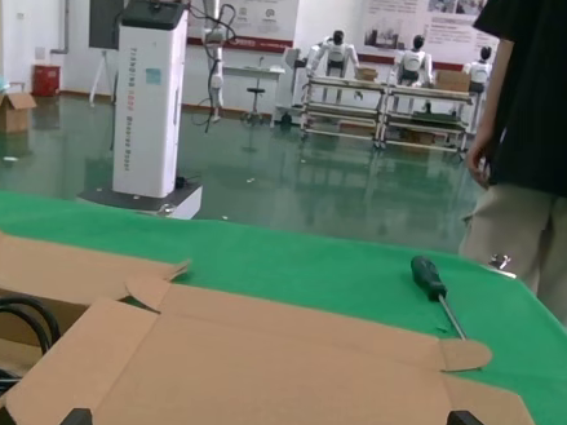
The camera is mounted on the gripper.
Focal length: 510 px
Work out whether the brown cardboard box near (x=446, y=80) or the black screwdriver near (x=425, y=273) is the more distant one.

the brown cardboard box

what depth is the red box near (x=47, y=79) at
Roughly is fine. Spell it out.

six thousand five hundred fifty-two millimetres

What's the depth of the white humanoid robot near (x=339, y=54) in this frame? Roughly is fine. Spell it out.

six thousand one hundred forty-one millimetres

